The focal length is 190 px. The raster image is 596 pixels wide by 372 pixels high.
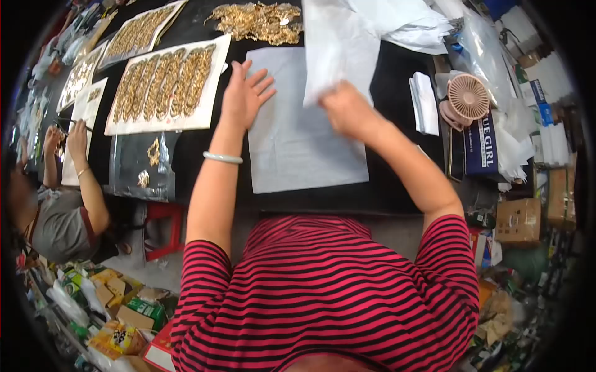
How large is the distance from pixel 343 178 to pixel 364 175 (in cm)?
5.1

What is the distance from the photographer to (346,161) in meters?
0.396

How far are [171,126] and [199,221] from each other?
254 mm

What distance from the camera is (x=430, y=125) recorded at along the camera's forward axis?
39.8 cm

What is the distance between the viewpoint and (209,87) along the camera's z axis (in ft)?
1.191

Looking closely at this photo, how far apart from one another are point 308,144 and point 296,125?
0.048 m

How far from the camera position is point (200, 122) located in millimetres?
366

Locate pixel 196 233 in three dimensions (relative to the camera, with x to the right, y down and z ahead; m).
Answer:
(-0.171, 0.080, 0.286)

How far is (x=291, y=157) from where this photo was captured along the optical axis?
1.276 feet

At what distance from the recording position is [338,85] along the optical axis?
0.827 ft

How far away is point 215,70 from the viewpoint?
363mm

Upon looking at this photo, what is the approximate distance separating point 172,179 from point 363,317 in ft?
1.427

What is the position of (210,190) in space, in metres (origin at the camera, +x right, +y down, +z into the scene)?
(-0.144, 0.007, 0.293)

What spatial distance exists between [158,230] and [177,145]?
967 mm

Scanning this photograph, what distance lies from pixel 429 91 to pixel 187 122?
619 millimetres

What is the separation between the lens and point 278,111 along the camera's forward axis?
388 millimetres

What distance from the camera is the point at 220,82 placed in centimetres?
36.5

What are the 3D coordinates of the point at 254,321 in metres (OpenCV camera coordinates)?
(-0.047, 0.148, 0.168)
